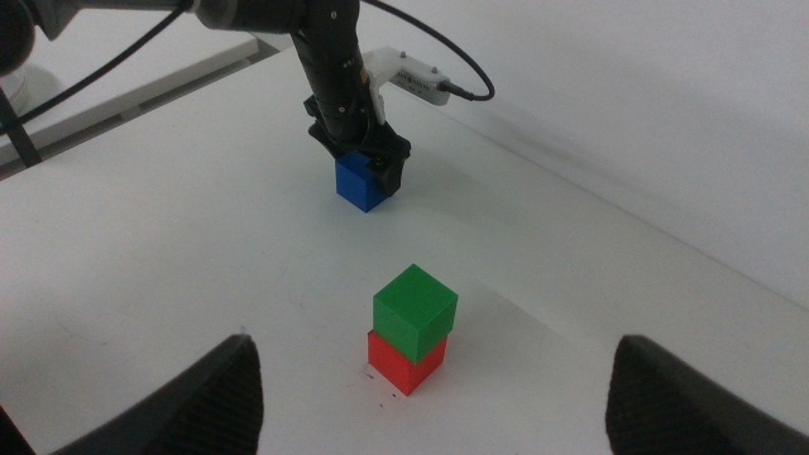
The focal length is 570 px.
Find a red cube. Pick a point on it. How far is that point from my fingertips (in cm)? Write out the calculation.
Where the fingertips would meet: pixel (436, 378), depth ≈ 11.9 cm
Red cube: pixel (406, 373), depth ≈ 49.2 cm
Forward = object depth − fingertip depth = 49.2 − 11.9 = 37.3 cm
Right of the fingertips ≈ -0.5 cm
Down from the fingertips ≈ 9.5 cm
Distance = √(forward² + right² + down²) = √(37.3² + (-0.5)² + 9.5²) = 38.5 cm
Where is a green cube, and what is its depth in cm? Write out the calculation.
Pixel: (413, 302)
Opposite edges: (386, 340), (441, 284)
Apparent size = √((441 − 386)² + (340 − 284)²) = 78 px
Real size ≈ 6.8 cm
Distance from the camera = focal length × real size / apparent size = 570 × 6.8 / 78 = 49.7 cm
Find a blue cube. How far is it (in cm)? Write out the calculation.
Pixel: (358, 185)
Opposite edges: (345, 156), (368, 210)
Apparent size = √((368 − 345)² + (210 − 156)²) = 59 px
Real size ≈ 6.7 cm
Distance from the camera = focal length × real size / apparent size = 570 × 6.7 / 59 = 64.7 cm
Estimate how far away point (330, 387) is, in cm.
51.3
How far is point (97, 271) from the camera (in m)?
0.59
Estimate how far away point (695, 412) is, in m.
0.09
